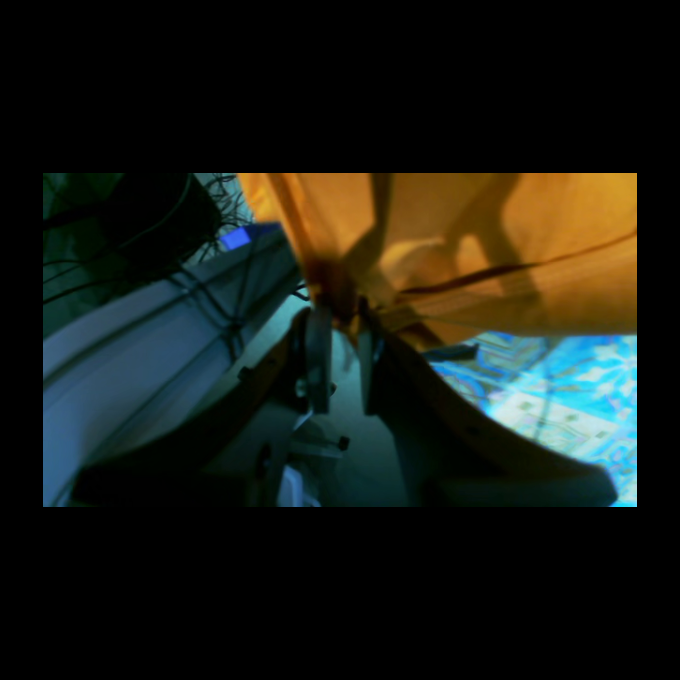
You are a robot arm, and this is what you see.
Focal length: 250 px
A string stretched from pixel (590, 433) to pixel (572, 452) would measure 2.3cm.
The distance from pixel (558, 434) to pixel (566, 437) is 0.7cm.
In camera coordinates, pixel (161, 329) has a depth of 12.8cm.
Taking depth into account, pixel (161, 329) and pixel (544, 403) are 23.9cm apart.
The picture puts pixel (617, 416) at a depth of 17.1cm.
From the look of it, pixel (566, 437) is 18.6cm from the camera.
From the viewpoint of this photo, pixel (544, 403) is 17.2cm away.
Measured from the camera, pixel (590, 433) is 18.1cm away.
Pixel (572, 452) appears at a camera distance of 19.3cm.
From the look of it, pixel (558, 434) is 18.6cm from the camera.
